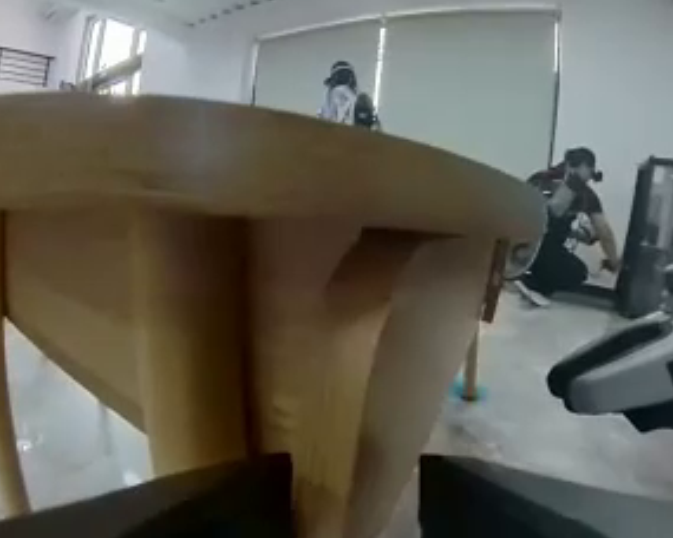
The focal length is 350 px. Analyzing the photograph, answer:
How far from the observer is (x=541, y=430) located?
2.363 feet

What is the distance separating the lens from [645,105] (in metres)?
2.265

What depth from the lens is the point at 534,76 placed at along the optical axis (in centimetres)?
278.6

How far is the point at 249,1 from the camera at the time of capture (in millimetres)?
3805

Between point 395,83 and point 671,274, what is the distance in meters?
3.781

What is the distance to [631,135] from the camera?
7.775 ft

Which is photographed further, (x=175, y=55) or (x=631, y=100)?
(x=175, y=55)

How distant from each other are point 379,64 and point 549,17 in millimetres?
1753

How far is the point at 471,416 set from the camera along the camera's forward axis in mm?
790

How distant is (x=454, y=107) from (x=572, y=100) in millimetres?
1085

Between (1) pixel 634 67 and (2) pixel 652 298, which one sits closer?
(2) pixel 652 298

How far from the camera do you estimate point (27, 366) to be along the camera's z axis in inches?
36.57

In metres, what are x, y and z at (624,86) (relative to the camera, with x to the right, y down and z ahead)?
(2.425, -1.604, 2.342)

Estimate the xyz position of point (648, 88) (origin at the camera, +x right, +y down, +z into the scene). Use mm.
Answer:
(2598, -1573, 2231)

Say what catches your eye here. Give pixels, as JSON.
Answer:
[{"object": "wooden leg", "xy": [367, 374]}]

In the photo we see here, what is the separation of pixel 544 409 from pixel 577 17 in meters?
3.489

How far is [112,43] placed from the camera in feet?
18.394

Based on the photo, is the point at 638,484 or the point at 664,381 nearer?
the point at 664,381
